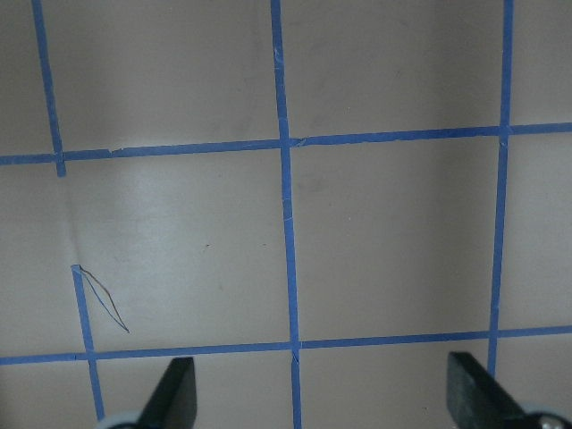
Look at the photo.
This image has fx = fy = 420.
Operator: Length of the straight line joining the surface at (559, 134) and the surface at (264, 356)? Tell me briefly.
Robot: 42.1 centimeters or so.
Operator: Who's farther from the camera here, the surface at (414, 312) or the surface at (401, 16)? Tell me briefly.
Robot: It's the surface at (414, 312).
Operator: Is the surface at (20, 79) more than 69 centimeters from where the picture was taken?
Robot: No.
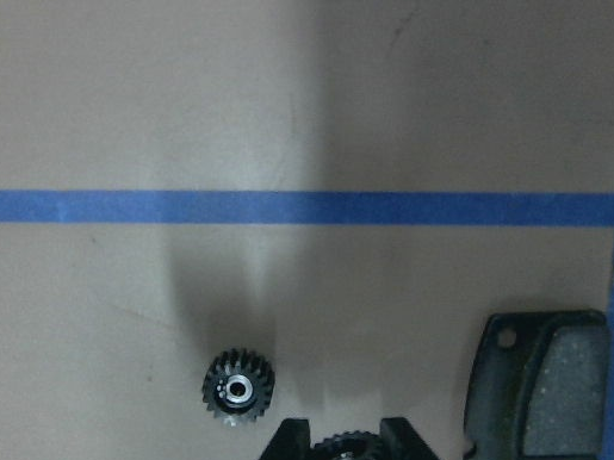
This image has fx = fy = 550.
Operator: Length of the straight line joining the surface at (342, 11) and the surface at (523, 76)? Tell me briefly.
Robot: 5.4 centimeters or so.
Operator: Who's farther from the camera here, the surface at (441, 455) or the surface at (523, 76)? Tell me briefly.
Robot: It's the surface at (441, 455).
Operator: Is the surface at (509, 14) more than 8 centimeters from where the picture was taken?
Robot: Yes.
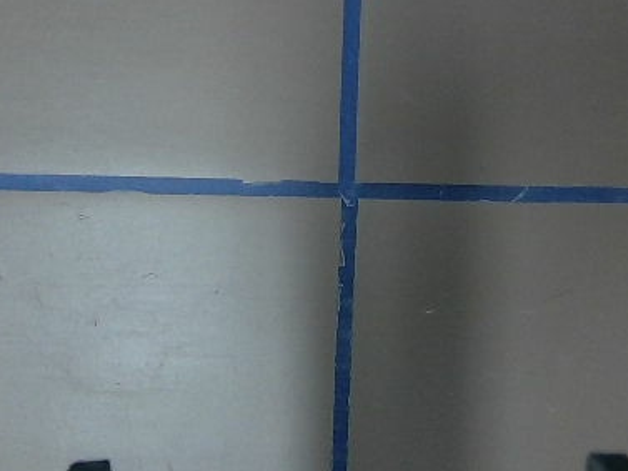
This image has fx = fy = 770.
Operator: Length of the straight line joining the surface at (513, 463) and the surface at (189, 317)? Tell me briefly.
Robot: 22.5 centimeters or so.
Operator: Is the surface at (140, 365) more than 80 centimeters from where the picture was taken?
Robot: No.
